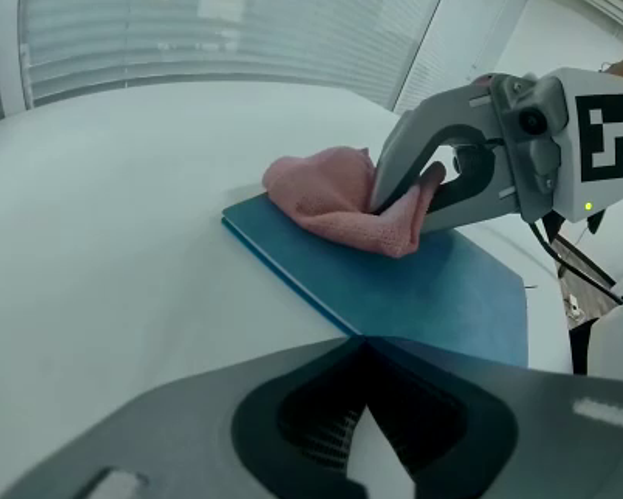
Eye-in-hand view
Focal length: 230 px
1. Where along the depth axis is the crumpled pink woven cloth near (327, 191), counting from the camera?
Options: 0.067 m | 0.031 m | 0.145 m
0.145 m
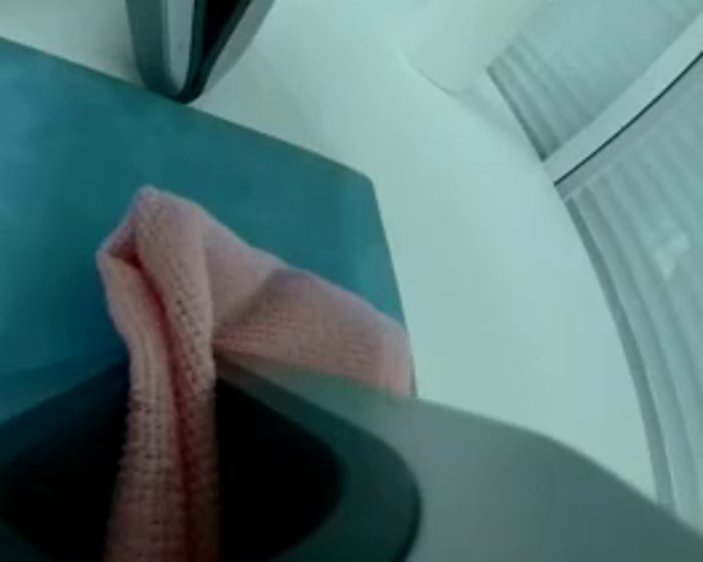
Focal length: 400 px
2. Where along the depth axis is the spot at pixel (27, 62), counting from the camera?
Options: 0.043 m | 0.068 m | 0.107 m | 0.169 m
0.107 m
